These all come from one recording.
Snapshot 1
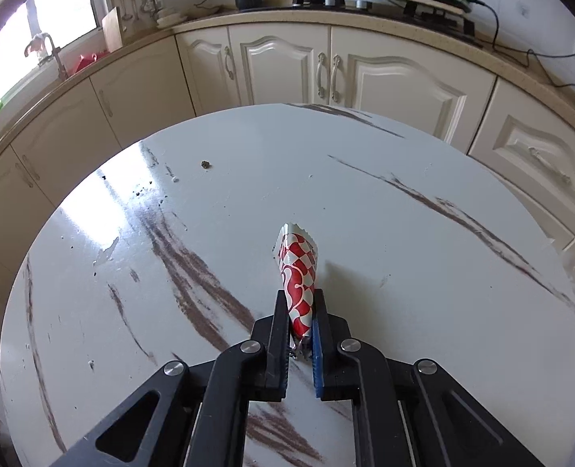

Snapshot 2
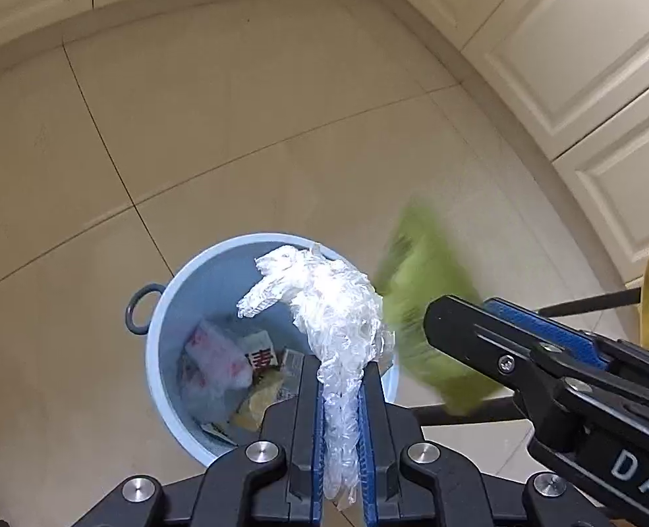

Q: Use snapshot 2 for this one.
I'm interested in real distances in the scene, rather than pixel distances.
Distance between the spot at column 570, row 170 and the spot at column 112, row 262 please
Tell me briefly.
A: Close to 123.5 centimetres.
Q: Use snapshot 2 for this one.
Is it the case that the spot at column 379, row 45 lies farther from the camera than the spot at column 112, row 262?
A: Yes.
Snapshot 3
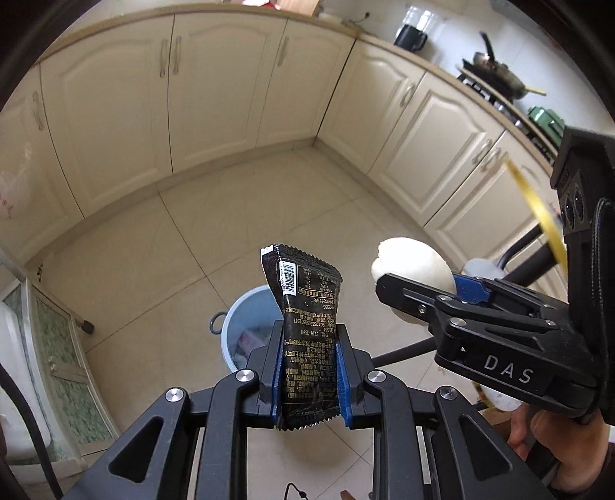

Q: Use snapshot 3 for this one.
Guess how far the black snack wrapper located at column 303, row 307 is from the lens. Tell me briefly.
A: Close to 10.8 centimetres.
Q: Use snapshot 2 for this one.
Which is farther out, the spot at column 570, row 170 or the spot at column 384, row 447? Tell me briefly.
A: The more distant is the spot at column 570, row 170.
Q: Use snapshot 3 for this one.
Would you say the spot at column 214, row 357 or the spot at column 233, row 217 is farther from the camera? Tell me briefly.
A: My answer is the spot at column 233, row 217.
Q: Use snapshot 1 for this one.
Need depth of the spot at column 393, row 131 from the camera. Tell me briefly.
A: The depth is 21.6 centimetres.
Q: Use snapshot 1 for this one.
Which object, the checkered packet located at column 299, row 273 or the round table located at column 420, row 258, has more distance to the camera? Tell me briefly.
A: The more distant is the round table.
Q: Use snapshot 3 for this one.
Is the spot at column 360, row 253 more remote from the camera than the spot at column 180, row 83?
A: Yes.
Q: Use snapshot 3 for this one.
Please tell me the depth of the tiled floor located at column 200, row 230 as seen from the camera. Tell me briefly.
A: Depth: 86.0 centimetres.
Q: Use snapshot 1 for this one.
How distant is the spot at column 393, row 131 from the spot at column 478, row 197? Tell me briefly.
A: It comes to 10.6 centimetres.
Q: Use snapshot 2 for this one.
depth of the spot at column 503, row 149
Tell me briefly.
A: It's 103.5 centimetres away.
